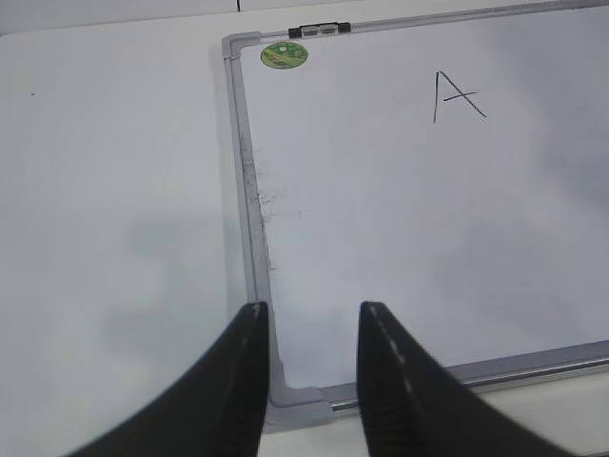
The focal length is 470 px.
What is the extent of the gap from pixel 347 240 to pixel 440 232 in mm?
75

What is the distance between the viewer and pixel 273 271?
1.192 feet

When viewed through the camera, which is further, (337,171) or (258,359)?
(337,171)

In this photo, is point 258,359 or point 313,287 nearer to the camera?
point 258,359

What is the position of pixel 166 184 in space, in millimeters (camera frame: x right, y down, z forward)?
(-128, -27, 435)

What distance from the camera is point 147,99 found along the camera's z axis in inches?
20.30

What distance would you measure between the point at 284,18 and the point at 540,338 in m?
0.48

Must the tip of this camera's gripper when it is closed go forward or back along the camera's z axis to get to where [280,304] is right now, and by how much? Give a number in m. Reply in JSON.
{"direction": "forward", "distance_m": 0.226}

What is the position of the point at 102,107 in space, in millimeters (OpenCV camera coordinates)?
(-219, -115, 510)

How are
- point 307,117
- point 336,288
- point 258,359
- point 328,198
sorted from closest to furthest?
1. point 258,359
2. point 336,288
3. point 328,198
4. point 307,117

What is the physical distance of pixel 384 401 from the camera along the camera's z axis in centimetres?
8.8

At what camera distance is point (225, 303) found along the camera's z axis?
1.163ft

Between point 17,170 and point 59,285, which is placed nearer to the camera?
point 59,285

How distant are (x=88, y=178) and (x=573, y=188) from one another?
1.427ft

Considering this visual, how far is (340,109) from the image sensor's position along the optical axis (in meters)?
0.48

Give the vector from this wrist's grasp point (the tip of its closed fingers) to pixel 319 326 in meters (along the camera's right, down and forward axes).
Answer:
(0.008, 0.045, 0.213)

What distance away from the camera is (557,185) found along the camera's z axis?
408 mm

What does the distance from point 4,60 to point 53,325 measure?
394mm

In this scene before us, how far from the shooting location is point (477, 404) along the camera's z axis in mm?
75

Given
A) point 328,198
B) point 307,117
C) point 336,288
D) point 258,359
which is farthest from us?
point 307,117

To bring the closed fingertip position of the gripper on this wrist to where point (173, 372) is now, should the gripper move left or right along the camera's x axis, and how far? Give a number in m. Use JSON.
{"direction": "left", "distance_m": 0.092}

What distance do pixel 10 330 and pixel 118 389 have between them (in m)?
0.10

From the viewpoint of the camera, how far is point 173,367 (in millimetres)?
324

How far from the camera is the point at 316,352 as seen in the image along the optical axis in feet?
1.05

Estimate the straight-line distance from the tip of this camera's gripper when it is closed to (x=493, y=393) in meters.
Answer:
0.23

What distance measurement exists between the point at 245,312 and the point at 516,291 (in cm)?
29.4

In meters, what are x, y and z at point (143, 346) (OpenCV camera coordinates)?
(-0.115, 0.095, 0.336)
